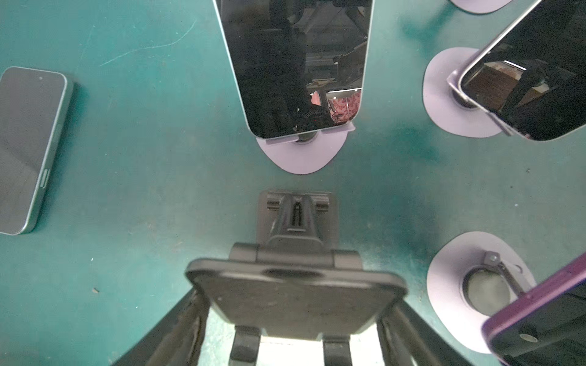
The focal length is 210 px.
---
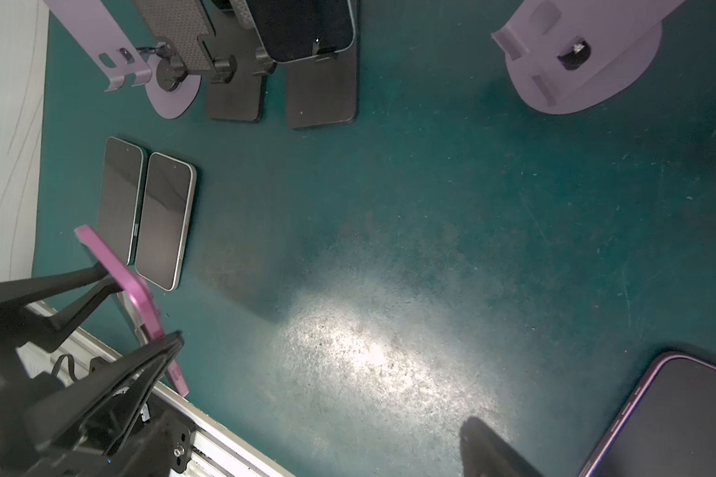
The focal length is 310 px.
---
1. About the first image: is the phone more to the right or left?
right
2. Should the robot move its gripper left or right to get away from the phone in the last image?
right
